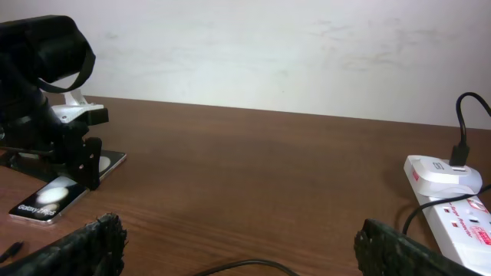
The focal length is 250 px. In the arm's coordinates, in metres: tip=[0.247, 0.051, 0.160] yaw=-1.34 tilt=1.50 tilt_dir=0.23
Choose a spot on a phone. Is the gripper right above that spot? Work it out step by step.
Phone: at (58, 201)
Going straight down, the gripper lands: below the picture
Gap right in the picture ≈ -0.267 m
Gap up in the picture ≈ 0.194 m
Picture right, in the arm's axes = (cos(yaw), sin(yaw)) = (cos(-1.34), sin(-1.34)) = (0.229, -0.973)
Picture up, in the arm's axes = (-sin(yaw), cos(yaw)) = (0.973, 0.229)
Move = gap right × picture right + gap up × picture up = -0.267 × (0.229, -0.973) + 0.194 × (0.973, 0.229) = (0.128, 0.304) m
Goal = tip + move = (0.247, 0.051) + (0.128, 0.304) = (0.375, 0.355) m
Distance to move = √(0.128² + 0.304²) = 0.330 m
Lined up (within 0.02 m)? 0.330 ≥ 0.02, so no
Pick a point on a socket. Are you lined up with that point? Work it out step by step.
Socket: at (460, 218)
Going straight down, the gripper lands: below the picture
Gap right in the picture ≈ 0.243 m
Gap up in the picture ≈ 0.139 m
Picture right, in the arm's axes = (cos(yaw), sin(yaw)) = (cos(-1.34), sin(-1.34)) = (0.229, -0.973)
Picture up, in the arm's axes = (-sin(yaw), cos(yaw)) = (0.973, 0.229)
Move = gap right × picture right + gap up × picture up = 0.243 × (0.229, -0.973) + 0.139 × (0.973, 0.229) = (0.191, -0.205) m
Goal = tip + move = (0.247, 0.051) + (0.191, -0.205) = (0.438, -0.154) m
Distance to move = √(0.191² + (-0.205)²) = 0.280 m
Lined up (within 0.02 m)? 0.280 ≥ 0.02, so no
